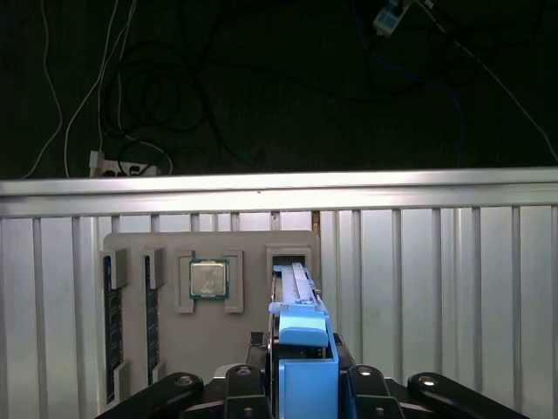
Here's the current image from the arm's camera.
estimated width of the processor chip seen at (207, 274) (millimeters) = 34
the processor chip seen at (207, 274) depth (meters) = 0.321
